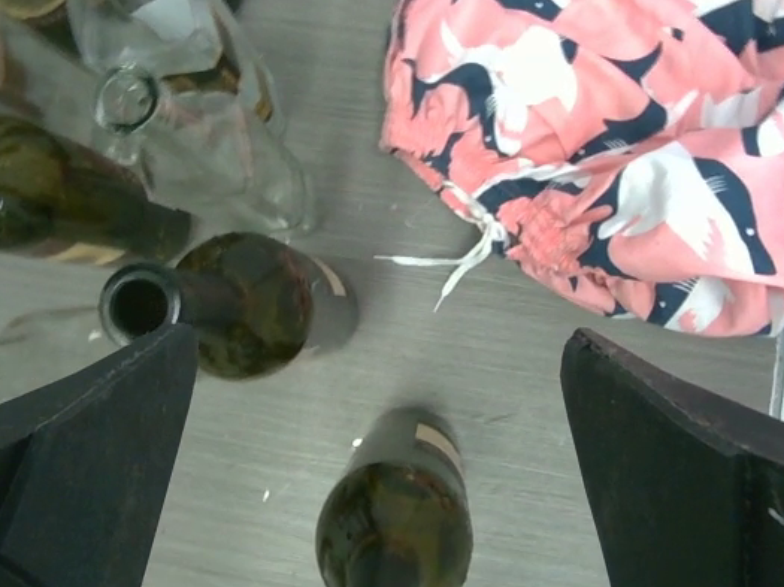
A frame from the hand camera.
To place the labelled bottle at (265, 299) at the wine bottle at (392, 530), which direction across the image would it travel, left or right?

Right.

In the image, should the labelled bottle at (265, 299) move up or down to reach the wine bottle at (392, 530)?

Down.

